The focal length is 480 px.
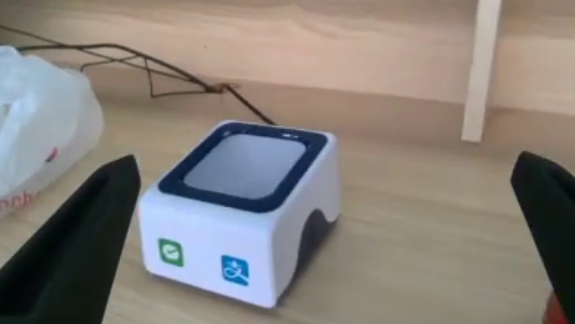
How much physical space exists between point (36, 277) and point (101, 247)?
0.049 ft

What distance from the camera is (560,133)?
1.500ft

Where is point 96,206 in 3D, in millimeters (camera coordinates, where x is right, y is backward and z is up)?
(-40, -102, -9)

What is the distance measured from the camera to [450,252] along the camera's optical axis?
322 millimetres

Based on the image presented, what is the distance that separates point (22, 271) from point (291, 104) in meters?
0.521

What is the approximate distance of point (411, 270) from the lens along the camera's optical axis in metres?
0.308

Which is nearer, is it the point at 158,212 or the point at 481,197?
the point at 158,212

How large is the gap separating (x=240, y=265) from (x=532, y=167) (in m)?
0.191

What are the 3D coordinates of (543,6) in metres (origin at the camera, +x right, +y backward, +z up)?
(0.244, -0.466, 0.148)

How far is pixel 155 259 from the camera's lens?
1.000ft

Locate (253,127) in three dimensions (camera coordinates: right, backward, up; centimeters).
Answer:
(-2.4, -35.6, 2.4)

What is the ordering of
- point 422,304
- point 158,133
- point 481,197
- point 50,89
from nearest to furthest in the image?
1. point 422,304
2. point 481,197
3. point 50,89
4. point 158,133

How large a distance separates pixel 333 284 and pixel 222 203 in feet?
0.286

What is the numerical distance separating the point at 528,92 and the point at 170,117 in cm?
39.8

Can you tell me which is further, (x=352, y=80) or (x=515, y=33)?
(x=352, y=80)

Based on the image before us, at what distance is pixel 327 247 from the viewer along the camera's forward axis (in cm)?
33.4

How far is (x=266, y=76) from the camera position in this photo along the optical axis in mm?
671

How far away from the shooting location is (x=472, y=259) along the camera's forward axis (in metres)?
0.312

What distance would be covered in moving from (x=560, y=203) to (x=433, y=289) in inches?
8.11

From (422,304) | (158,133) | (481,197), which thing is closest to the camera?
(422,304)

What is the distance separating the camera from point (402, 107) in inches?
21.97

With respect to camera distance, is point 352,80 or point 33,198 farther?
point 352,80

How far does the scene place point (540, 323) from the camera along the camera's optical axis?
26.1 cm
